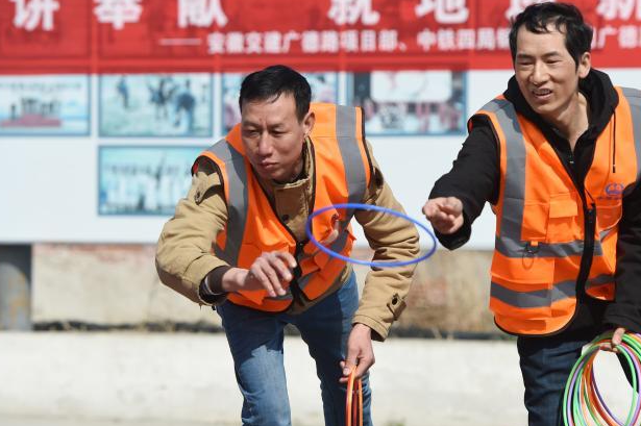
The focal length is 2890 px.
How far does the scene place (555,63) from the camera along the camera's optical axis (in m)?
9.10

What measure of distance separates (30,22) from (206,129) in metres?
1.50

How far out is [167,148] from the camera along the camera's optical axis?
1849 centimetres

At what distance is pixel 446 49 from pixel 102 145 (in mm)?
2402

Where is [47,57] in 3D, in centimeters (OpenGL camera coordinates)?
(-178, 101, -1896)

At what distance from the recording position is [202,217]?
9705 millimetres

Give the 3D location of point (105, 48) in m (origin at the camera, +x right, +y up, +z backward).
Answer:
(-1.39, 1.07, -18.82)

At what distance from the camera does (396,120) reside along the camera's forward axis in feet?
59.0

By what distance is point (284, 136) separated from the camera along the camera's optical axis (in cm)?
964

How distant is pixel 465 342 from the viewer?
1798 cm

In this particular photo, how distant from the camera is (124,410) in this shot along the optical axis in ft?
60.8

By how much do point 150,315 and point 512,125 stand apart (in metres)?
14.8

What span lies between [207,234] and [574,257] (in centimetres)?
123

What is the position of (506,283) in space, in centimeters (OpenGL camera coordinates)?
(61, -23, -950)

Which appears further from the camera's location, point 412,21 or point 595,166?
point 412,21

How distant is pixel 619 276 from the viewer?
9.33 metres

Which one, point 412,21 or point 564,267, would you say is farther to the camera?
point 412,21

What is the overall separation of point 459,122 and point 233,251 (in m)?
7.69

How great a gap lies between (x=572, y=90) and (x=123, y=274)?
15896 mm

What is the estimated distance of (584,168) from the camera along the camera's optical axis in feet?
30.2

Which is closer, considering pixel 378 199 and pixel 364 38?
pixel 378 199
